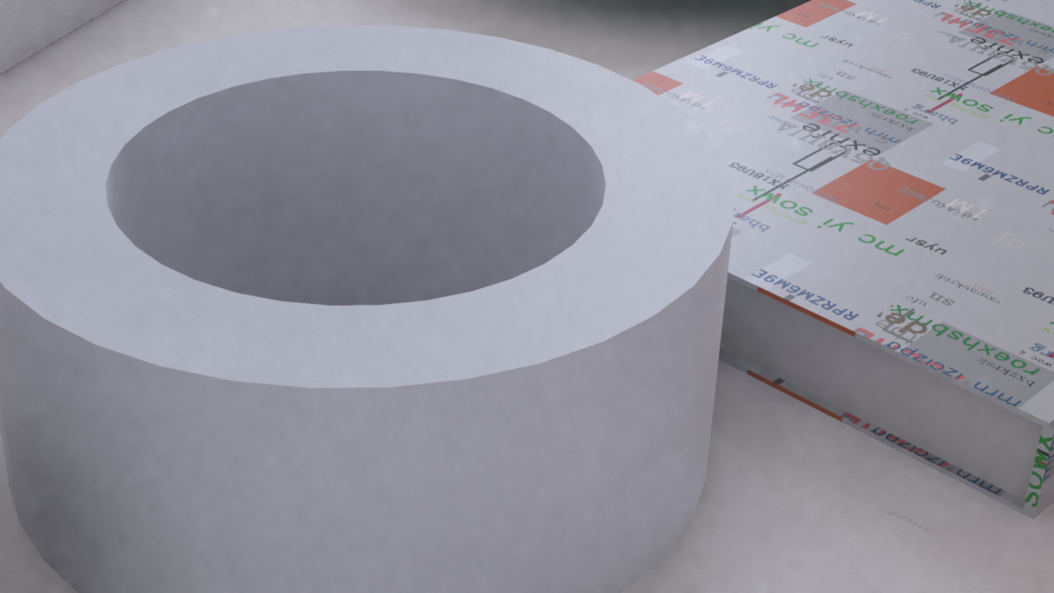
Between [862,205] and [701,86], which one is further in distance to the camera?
[701,86]

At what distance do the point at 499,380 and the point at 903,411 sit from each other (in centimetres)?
9.5

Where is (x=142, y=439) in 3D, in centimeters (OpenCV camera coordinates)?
(-5.1, 1.9, 23.7)

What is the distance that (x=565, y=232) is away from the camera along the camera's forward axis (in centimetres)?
30.2

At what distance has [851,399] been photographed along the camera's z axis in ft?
1.002

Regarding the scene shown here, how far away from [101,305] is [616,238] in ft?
0.242

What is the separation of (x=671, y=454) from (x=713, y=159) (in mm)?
50

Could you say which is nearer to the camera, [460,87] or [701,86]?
[460,87]

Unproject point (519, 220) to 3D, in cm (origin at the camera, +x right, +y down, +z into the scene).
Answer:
(-0.1, -1.3, 31.2)

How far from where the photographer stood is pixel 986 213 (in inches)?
13.11

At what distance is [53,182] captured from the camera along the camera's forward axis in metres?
0.270

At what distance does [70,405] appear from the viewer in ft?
0.797

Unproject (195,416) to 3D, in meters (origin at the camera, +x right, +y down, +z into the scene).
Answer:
(-0.043, 0.016, 0.232)

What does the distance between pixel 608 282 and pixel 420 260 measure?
0.082 metres

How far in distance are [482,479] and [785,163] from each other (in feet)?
0.434

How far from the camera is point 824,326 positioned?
0.304 meters

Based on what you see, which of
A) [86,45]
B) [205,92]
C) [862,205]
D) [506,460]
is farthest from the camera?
[86,45]

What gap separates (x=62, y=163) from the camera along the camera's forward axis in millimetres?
275

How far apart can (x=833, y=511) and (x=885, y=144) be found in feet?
0.323

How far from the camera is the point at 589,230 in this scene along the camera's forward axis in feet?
0.861

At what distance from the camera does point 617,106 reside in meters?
0.298

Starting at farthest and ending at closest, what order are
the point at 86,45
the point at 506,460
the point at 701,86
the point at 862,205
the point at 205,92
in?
the point at 86,45
the point at 701,86
the point at 862,205
the point at 205,92
the point at 506,460
